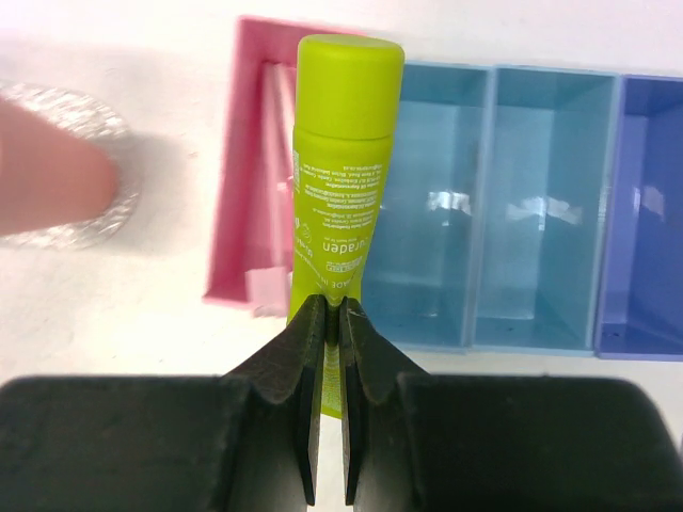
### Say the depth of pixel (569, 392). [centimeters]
3.3 cm

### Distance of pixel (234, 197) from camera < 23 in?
Yep

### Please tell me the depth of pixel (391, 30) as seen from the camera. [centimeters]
30.5 cm

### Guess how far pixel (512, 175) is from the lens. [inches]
12.3 in

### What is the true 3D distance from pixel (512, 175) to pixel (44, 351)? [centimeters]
38.4 cm

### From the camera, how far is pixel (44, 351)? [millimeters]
323 mm

